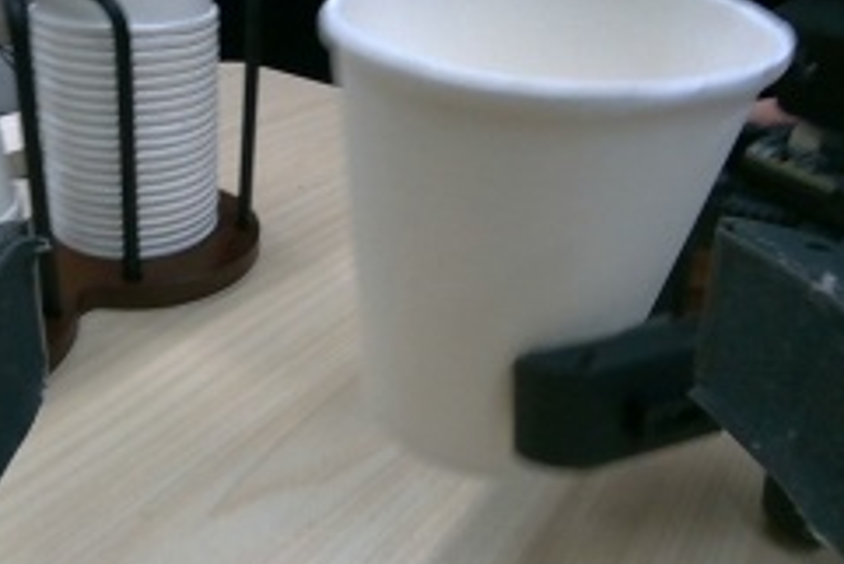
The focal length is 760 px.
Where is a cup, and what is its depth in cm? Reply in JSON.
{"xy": [541, 197], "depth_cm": 12.4}
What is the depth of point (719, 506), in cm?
23.0
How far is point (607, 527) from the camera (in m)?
0.22
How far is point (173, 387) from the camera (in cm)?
26.4
